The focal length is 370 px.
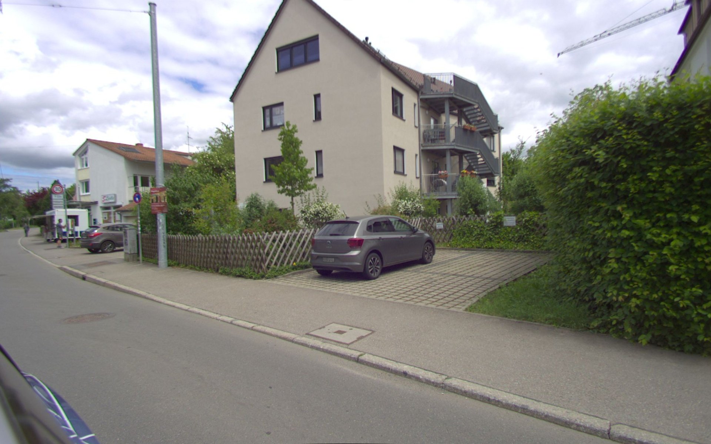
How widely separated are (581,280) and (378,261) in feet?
13.8

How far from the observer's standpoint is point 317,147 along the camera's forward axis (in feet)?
60.7

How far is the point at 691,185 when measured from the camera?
11.7 ft

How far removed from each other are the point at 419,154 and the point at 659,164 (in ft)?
57.3

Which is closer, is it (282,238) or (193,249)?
(282,238)

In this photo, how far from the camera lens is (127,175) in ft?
116

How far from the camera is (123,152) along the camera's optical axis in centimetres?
3729

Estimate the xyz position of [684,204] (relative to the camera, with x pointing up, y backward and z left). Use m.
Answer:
(0.15, -3.63, -3.29)

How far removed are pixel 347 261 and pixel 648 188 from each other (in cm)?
544

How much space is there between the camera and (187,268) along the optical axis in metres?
11.8

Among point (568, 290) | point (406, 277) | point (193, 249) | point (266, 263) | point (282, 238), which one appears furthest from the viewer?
point (193, 249)

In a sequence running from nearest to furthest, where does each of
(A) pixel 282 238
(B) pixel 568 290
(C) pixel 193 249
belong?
(B) pixel 568 290, (A) pixel 282 238, (C) pixel 193 249

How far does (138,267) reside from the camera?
1331cm

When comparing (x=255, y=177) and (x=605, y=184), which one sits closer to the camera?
(x=605, y=184)

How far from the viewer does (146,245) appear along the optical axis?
14490 millimetres

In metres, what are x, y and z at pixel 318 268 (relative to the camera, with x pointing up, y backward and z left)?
(-1.07, -8.63, 0.74)

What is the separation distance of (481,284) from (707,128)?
4.49 m

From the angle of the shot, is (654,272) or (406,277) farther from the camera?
(406,277)

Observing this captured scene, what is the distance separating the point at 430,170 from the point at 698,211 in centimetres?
1950

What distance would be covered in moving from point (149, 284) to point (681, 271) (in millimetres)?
10618

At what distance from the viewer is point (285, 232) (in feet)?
34.0

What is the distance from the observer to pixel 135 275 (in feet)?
37.7

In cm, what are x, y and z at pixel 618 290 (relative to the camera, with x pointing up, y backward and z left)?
(-77, -419, -305)
